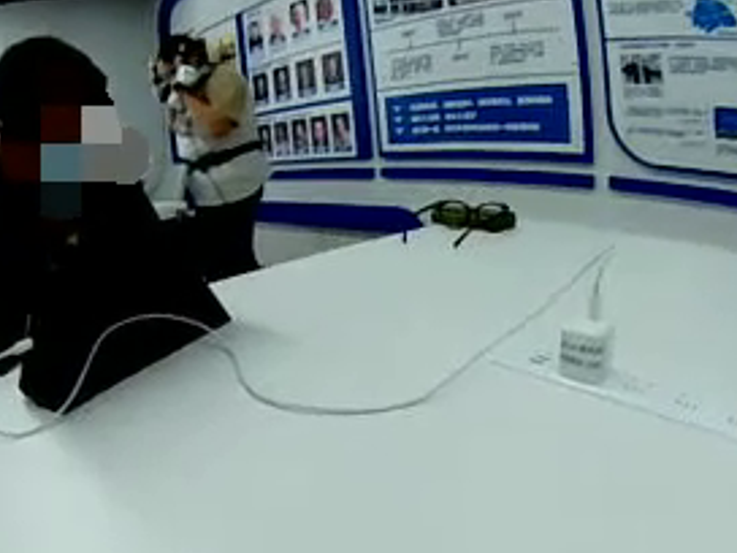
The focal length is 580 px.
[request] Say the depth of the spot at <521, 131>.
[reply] 92.0 inches.
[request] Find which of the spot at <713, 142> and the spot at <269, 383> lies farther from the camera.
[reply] The spot at <713, 142>.
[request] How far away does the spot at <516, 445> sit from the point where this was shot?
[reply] 12.5 inches.
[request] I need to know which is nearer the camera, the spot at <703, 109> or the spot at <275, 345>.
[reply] The spot at <275, 345>.
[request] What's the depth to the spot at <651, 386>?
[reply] 14.8 inches.
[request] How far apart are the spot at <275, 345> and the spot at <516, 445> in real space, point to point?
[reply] 10.3 inches.
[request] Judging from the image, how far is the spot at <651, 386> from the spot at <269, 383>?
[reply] 11.4 inches.
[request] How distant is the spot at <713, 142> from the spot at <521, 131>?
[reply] 33.1 inches.
